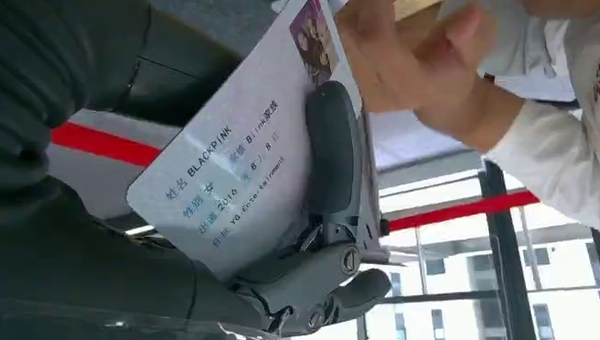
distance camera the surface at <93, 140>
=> 32.6 inches.
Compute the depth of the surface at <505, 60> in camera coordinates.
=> 34.9 inches.
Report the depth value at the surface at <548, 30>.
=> 31.5 inches.
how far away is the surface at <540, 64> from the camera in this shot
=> 33.9 inches.
